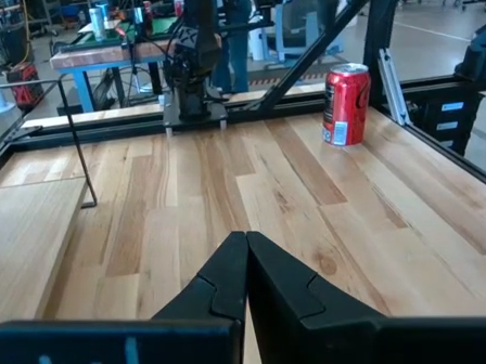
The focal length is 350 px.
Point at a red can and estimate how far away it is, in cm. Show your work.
Location: (348, 75)
Edge pixels: (343, 146), (349, 63)
Size in the image = sqrt((349 - 343)^2 + (146 - 63)^2) = 83 px
Physical size: about 12.6 cm
Depth = focal length * physical size / size in the image = 350 * 12.6 / 83 = 53.1 cm
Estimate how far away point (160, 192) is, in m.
0.519
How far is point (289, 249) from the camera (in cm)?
39.0
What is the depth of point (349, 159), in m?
0.542
